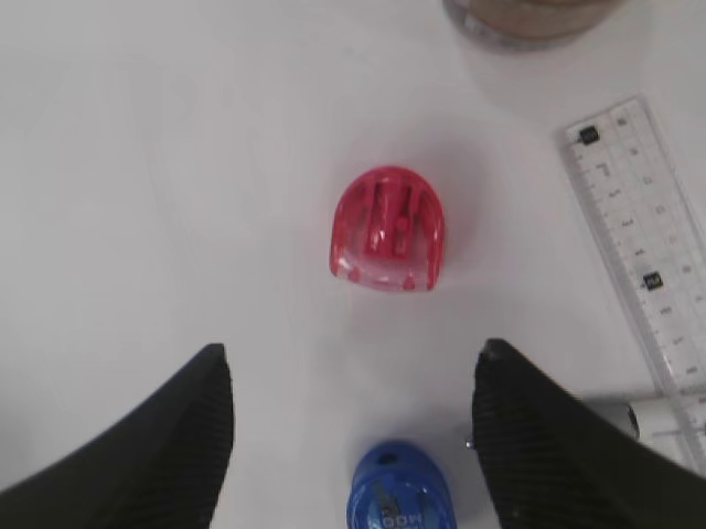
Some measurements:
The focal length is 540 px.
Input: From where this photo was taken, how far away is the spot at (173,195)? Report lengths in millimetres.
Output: 202
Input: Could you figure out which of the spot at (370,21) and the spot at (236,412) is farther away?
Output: spot at (236,412)
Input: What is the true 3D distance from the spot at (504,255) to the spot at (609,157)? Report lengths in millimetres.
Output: 45
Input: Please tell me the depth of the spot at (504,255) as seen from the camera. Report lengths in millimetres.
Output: 186
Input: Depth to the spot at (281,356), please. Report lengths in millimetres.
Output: 204
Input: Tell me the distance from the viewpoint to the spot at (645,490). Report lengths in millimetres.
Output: 66
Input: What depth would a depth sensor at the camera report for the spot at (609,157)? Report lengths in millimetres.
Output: 176
